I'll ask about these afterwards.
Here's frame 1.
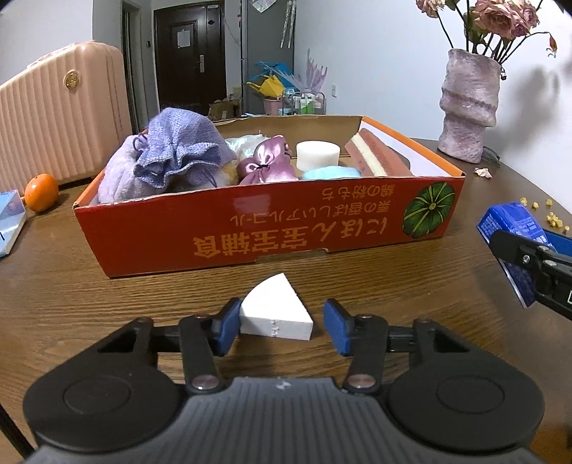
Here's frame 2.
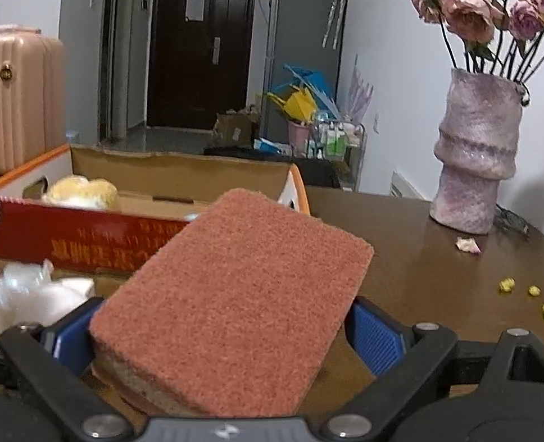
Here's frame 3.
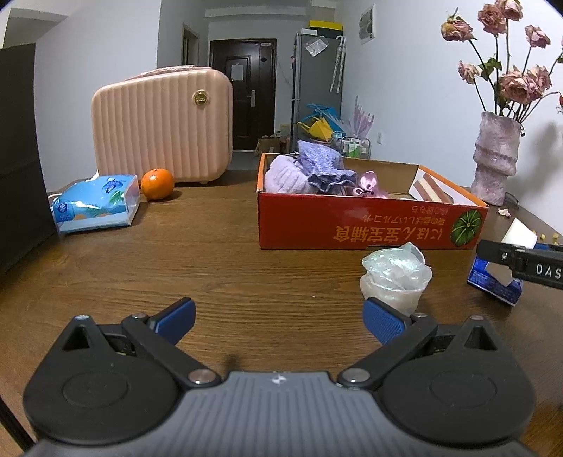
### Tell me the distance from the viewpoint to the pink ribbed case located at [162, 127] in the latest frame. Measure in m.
0.441 metres from the camera.

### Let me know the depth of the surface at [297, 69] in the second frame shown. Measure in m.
2.748 metres, roughly.

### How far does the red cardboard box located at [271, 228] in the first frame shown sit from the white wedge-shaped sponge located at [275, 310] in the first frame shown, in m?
That's roughly 0.063 metres.

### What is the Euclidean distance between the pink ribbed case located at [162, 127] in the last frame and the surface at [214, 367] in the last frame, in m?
~0.447 metres

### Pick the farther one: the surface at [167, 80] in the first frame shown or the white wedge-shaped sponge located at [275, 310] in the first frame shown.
The surface at [167, 80] in the first frame shown is the more distant one.

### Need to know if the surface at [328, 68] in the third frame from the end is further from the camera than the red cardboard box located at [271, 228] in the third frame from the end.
Yes.

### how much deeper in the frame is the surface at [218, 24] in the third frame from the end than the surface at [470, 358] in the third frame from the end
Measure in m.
Something like 3.164 metres.

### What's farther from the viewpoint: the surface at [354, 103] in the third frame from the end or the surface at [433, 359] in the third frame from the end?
The more distant is the surface at [354, 103] in the third frame from the end.

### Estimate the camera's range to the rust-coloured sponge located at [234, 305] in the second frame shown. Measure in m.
It's roughly 0.123 metres from the lens.

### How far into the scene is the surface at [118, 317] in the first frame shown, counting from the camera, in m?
It's 0.161 metres away.

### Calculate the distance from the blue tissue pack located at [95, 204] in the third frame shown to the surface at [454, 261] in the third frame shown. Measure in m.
It's about 0.509 metres.

